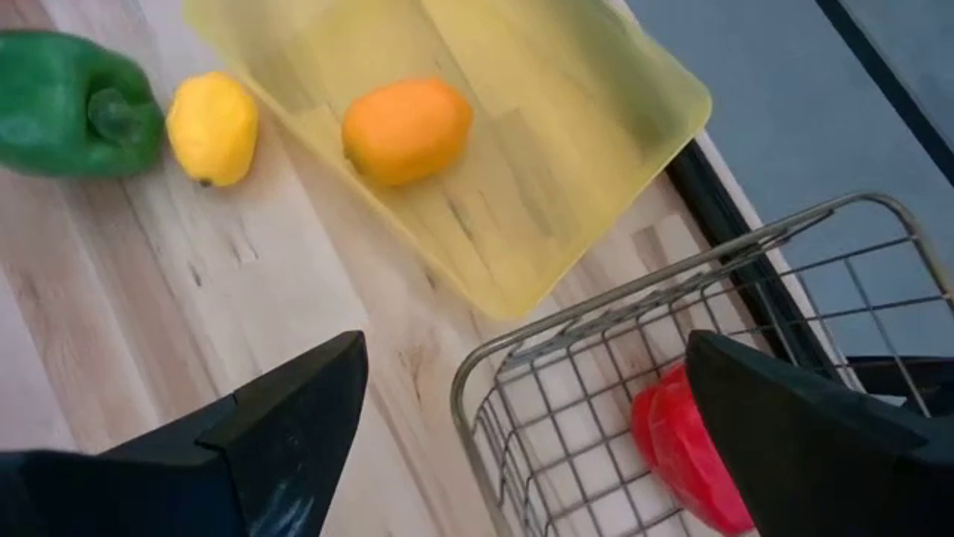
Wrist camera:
(1) Given the gripper's current pointing direction, how far ahead of the fingertips is the orange lemon @ (406,129)? In centimetres, please.
Solution: 18.7
(2) What lateral correction lines the TCP up with the orange lemon @ (406,129)? In centimetres, please.
Solution: left by 5.5
(3) Is the yellow tray @ (596,166) on the gripper's right or left side?
Solution: right
(4) depth of the yellow tray @ (596,166)
In centimetres, please.
Solution: 33.6
